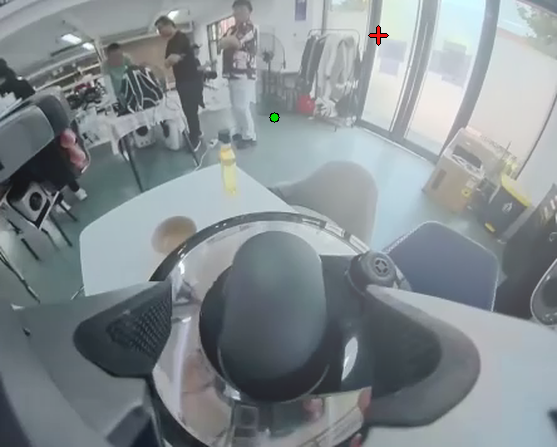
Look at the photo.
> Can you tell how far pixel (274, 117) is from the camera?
~4.31 m
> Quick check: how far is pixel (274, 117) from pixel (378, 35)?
~3.06 m
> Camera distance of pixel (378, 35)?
~2.55 m
